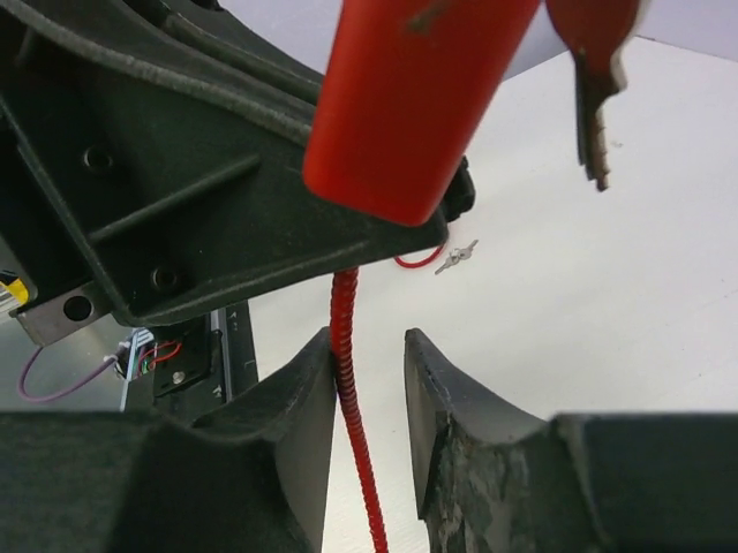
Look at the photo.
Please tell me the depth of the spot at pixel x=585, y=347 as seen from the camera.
376 mm
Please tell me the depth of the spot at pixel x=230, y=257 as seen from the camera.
102 mm
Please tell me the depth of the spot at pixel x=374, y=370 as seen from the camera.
436 mm
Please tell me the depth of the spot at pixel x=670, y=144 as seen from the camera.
511 mm
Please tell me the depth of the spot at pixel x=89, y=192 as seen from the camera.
101 mm
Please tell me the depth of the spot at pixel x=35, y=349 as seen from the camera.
675 mm
